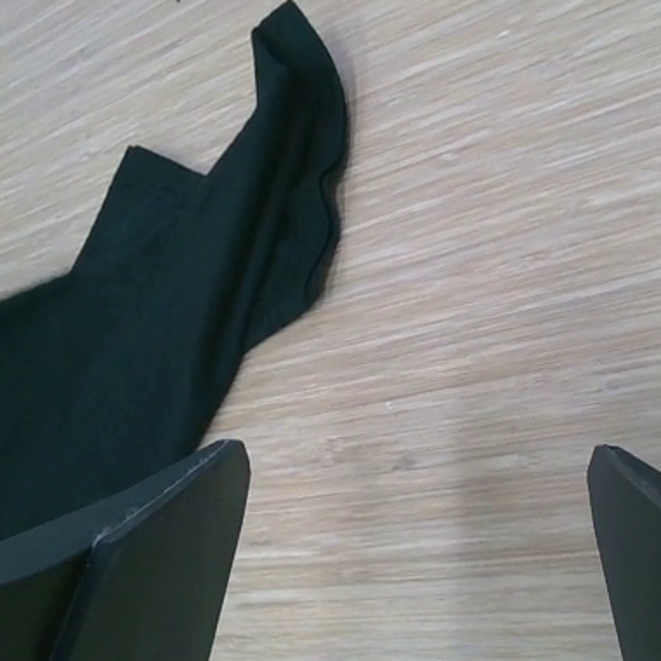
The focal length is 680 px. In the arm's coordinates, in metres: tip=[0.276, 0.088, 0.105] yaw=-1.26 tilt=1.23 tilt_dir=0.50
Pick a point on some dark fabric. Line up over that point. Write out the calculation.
Dark fabric: pixel (32, 408)
Where the gripper would land: (547, 508)
Gap right in the image ≈ -0.286 m
Gap up in the image ≈ 0.069 m
Image right, in the arm's axes = (cos(yaw), sin(yaw)) = (cos(-1.26), sin(-1.26)) = (0.306, -0.952)
Image up, in the arm's axes = (-sin(yaw), cos(yaw)) = (0.952, 0.306)
Move = gap right * image right + gap up * image up = -0.286 * (0.306, -0.952) + 0.069 * (0.952, 0.306) = (-0.022, 0.293) m
Goal = tip + move = (0.276, 0.088) + (-0.022, 0.293) = (0.254, 0.381) m
Distance to move = sqrt((-0.022)^2 + 0.293^2) = 0.294 m
Lined up already (within 0.02 m)? 0.294 >= 0.02, so no
